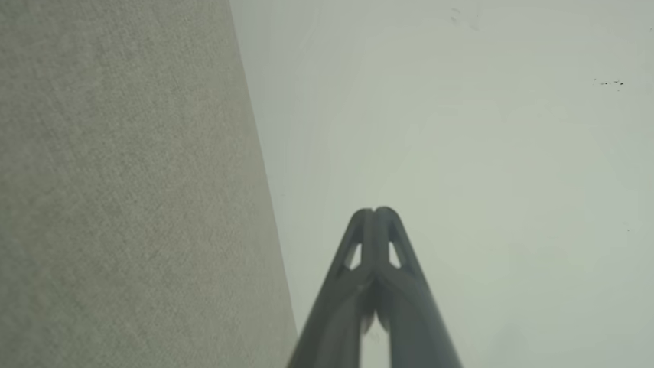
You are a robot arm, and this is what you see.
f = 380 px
(1) distance from camera to the point at (414, 38)? Measure in centimetres.
Solution: The depth is 53.3 cm.
(2) I'm trying to tell which is farther from the camera, the point at (75, 210) or the point at (273, 360).
Solution: The point at (273, 360), I'd say.
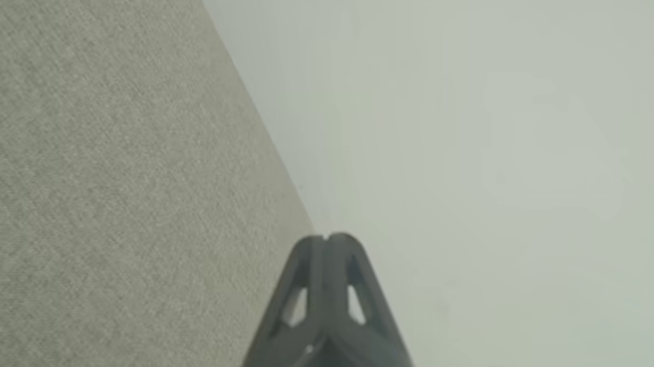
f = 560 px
(3) distance from camera to the point at (43, 297)? Measure in centimetres.
Solution: The depth is 19.5 cm.
(4) I'm trying to tell which is farther from the camera, the point at (199, 44) or the point at (390, 119).
Solution: The point at (390, 119), I'd say.
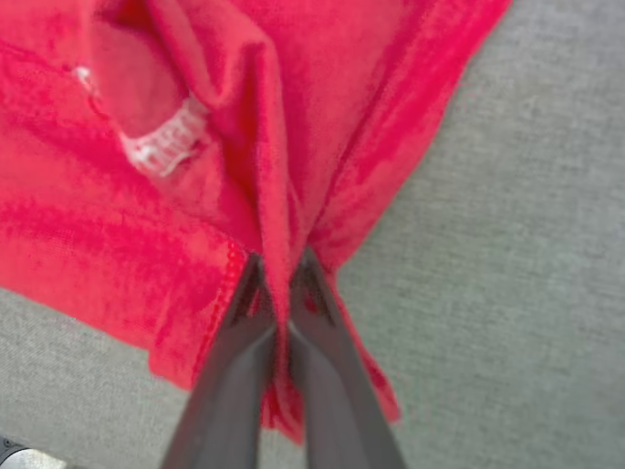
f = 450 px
(5) distance from camera to the point at (152, 341)? Measure in centimetres.
Solution: The depth is 13.9 cm.
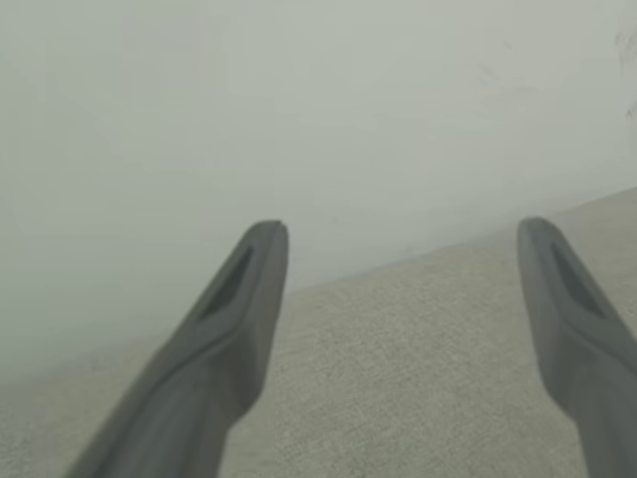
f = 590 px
(6) distance from camera to the point at (68, 2)? Measure in centimetres.
Solution: The depth is 41.9 cm.
